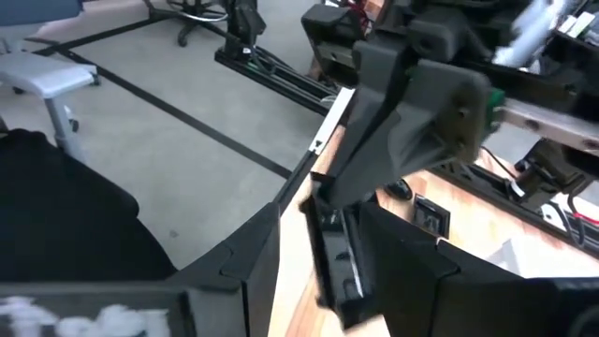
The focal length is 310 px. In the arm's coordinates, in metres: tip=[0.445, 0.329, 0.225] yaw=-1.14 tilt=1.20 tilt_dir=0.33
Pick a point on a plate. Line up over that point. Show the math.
Plate: pixel (337, 262)
Spot straight below the gripper: (310, 254)
Gap right in the picture ≈ 0.010 m
Gap up in the picture ≈ -0.004 m
Picture right, in the arm's axes = (cos(yaw), sin(yaw)) = (cos(-1.14), sin(-1.14)) = (0.418, -0.909)
Picture up, in the arm's axes = (-sin(yaw), cos(yaw)) = (0.909, 0.418)
Move = gap right · picture right + gap up · picture up = 0.010 · (0.418, -0.909) + (-0.004) · (0.909, 0.418) = (0.001, -0.011) m
New position = tip + move = (0.445, 0.329) + (0.001, -0.011) = (0.446, 0.318) m
Length of the move = √(0.001² + (-0.011)²) = 0.011 m
Lined up already (within 0.02 m)? 0.011 < 0.02, so yes
